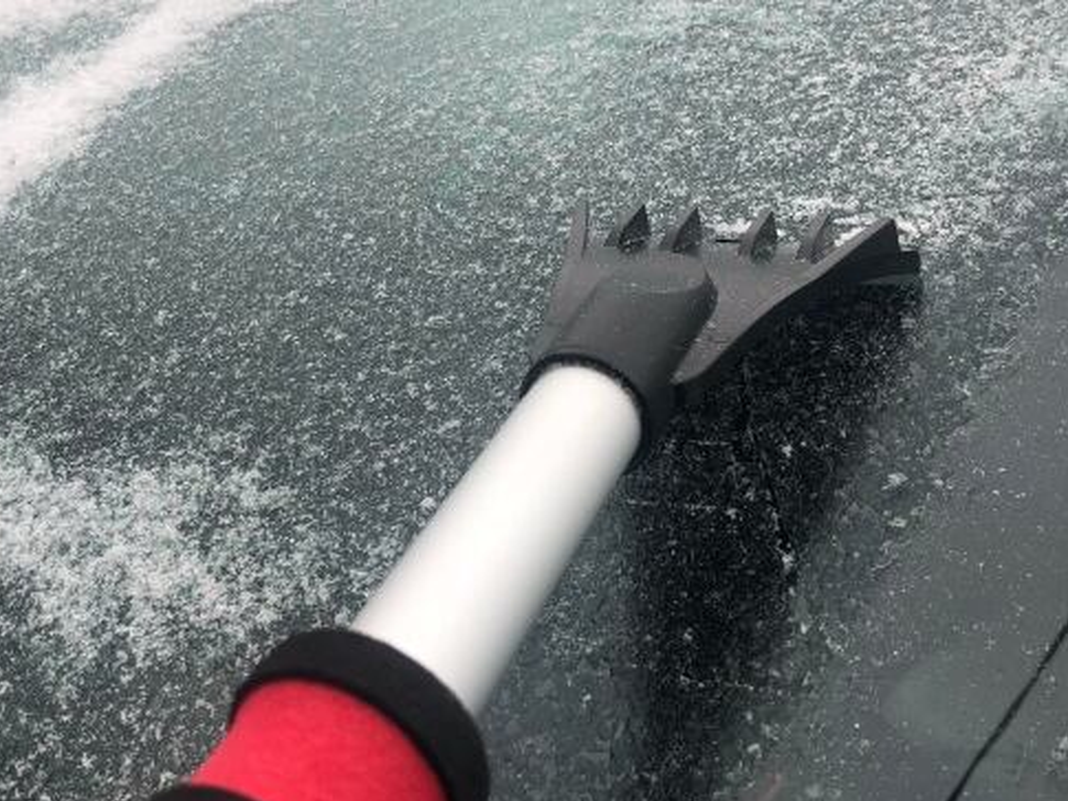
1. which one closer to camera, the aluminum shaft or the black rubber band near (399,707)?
the black rubber band
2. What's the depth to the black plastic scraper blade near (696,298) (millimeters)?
374 millimetres
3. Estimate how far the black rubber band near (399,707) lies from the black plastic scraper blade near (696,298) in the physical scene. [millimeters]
149 millimetres
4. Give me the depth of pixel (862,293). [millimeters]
429 millimetres
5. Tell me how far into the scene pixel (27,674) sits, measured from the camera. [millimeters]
391 millimetres
